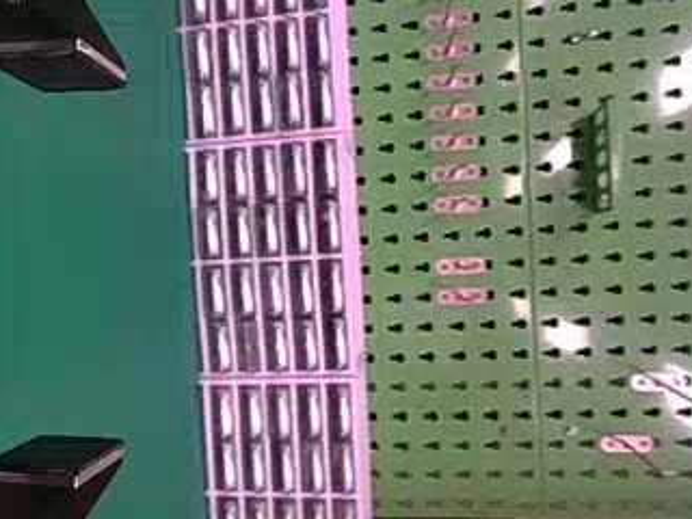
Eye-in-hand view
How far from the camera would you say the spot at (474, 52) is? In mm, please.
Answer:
Its depth is about 750 mm.
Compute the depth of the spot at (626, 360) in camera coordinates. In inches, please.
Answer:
Its depth is about 28.4 in.
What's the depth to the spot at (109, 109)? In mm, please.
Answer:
It's 510 mm away.
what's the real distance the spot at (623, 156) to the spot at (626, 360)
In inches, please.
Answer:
About 12.6 in.
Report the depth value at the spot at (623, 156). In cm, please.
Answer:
I'd say 71.7 cm.
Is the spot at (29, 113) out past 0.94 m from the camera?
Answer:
nope
